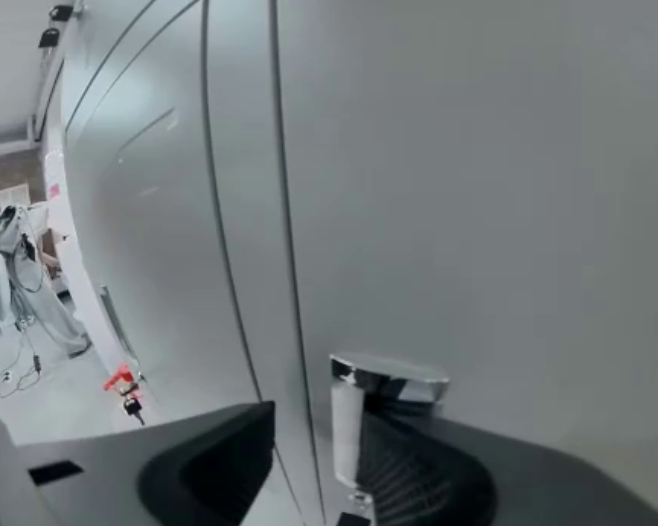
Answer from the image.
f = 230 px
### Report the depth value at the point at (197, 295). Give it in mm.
The depth of the point at (197, 295) is 105 mm.

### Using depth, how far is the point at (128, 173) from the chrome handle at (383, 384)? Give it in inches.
Between the point at (128, 173) and the chrome handle at (383, 384), the distance is 6.8 in.

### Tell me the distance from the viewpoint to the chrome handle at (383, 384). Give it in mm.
From the viewpoint of this photo, the chrome handle at (383, 384) is 75 mm away.

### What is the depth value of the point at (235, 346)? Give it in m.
Measured from the camera, the point at (235, 346) is 0.104 m away.

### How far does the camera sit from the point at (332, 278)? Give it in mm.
The depth of the point at (332, 278) is 72 mm.

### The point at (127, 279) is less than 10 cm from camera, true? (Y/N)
N

